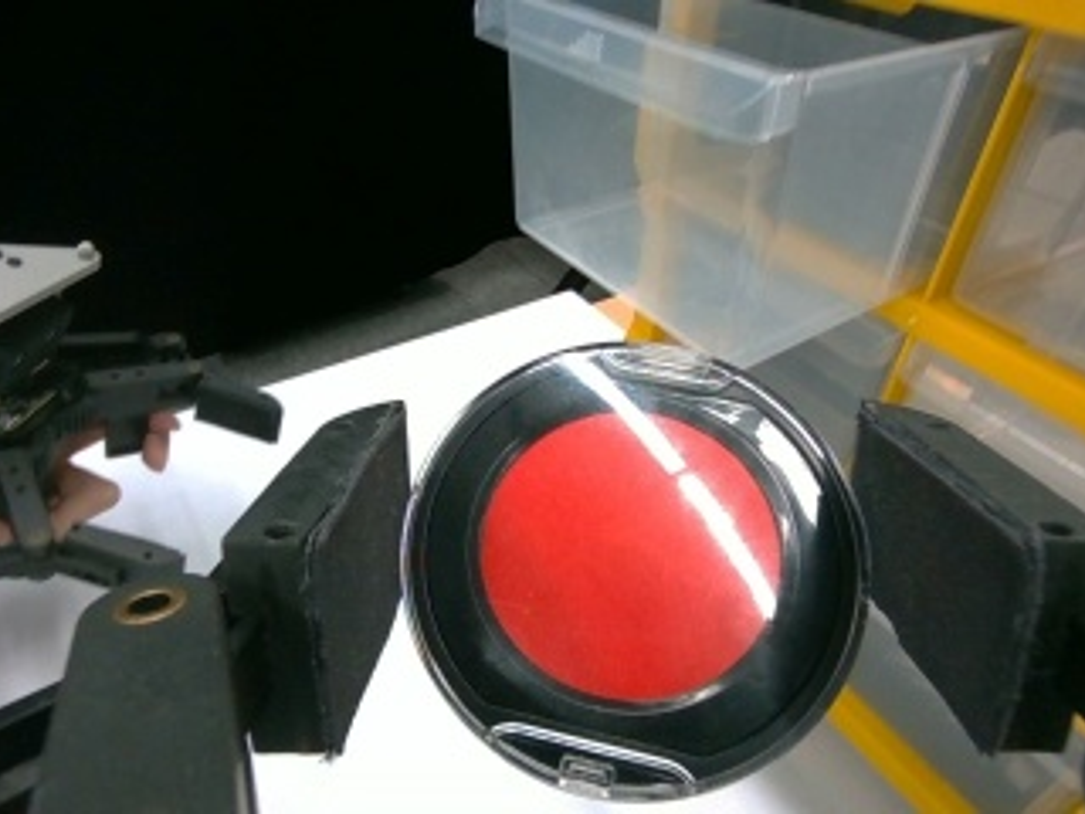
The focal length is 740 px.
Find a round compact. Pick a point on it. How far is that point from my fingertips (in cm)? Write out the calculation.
Where the fingertips would meet: at (626, 463), depth ≈ 11.2 cm
Round compact: at (635, 551), depth ≈ 8.0 cm
Ahead = object depth − fingertip depth = 8.0 − 11.2 = -3.2 cm
Right of the fingertips ≈ -0.2 cm
Down from the fingertips ≈ 0.7 cm
Straight-line distance = √(ahead² + right² + down²) = √((-3.2)² + (-0.2)² + 0.7²) = 3.3 cm
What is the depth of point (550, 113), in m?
0.224
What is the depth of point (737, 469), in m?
0.083
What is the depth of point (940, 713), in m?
0.291
